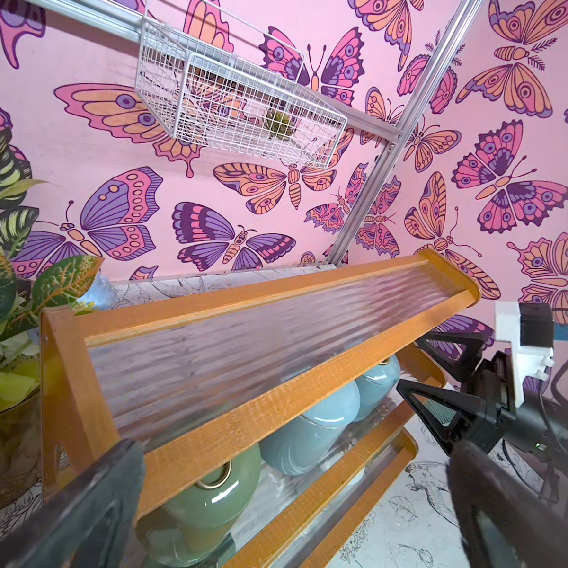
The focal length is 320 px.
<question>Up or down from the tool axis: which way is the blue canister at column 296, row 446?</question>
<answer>Down.</answer>
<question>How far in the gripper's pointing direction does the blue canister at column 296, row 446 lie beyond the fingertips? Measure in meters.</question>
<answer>0.125 meters.</answer>
